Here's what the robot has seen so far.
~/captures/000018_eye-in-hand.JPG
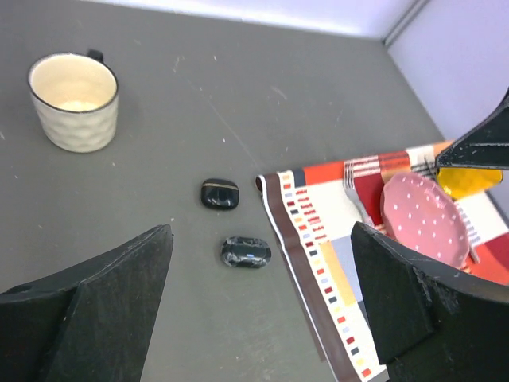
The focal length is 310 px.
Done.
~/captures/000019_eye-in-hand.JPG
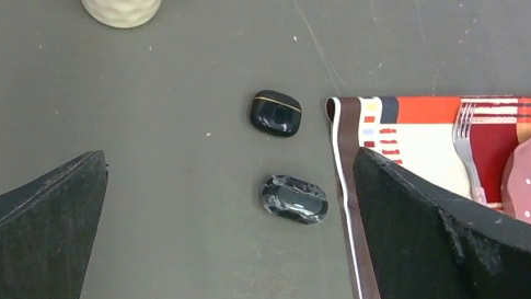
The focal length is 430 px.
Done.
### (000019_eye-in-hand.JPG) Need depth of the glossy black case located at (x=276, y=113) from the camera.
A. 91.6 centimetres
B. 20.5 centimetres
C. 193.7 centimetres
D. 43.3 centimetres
D

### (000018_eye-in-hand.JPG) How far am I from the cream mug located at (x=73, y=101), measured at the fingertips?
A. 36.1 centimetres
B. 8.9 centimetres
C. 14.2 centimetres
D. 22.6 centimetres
A

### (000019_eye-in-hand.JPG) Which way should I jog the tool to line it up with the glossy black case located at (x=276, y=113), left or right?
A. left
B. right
B

